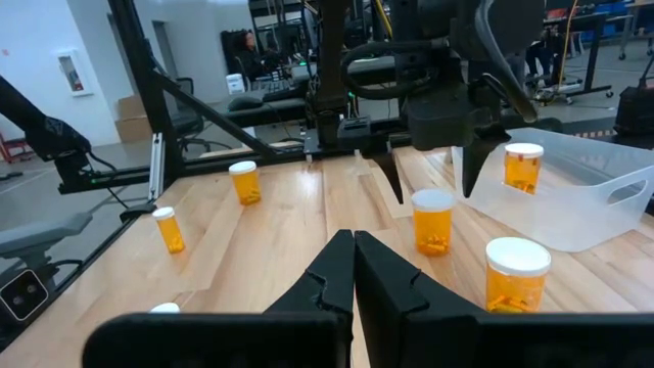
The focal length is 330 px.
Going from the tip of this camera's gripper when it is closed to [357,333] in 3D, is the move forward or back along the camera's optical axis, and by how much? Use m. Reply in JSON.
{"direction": "forward", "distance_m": 0.169}

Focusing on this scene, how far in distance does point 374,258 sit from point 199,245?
42.3 centimetres

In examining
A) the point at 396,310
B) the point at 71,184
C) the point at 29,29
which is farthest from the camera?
the point at 29,29

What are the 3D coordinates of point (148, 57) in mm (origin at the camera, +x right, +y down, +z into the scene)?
(-349, -254, 657)

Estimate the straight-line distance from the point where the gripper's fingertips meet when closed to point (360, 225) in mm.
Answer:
348

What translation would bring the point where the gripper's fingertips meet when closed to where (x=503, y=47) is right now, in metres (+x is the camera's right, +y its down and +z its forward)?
(0.111, -0.112, 0.115)

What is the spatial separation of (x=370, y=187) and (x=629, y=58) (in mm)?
5602

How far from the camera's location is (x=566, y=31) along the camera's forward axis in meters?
3.31

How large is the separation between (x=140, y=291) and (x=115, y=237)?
18.4 cm

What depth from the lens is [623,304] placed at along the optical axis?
0.27m

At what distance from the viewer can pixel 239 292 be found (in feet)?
1.14

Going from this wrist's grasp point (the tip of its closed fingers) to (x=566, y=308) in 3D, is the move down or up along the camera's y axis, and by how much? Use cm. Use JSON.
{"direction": "down", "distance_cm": 8.5}

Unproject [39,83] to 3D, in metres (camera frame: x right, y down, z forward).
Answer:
(-3.723, -1.332, 4.305)

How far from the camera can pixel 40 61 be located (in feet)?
13.84

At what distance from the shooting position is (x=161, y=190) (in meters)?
0.67

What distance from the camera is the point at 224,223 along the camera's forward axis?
51.3 centimetres

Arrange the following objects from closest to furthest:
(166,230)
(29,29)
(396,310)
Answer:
1. (396,310)
2. (166,230)
3. (29,29)

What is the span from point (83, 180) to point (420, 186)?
73.1cm

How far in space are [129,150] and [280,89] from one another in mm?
3853

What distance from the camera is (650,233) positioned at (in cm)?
35.4

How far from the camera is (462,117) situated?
0.833 ft

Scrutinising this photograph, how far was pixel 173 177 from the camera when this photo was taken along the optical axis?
0.73 m

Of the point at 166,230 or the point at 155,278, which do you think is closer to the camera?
the point at 155,278

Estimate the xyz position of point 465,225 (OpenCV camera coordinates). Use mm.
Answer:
(177, 50, 415)

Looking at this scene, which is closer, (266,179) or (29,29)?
(266,179)

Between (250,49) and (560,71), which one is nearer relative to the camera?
(560,71)

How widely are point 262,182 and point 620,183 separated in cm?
53.1
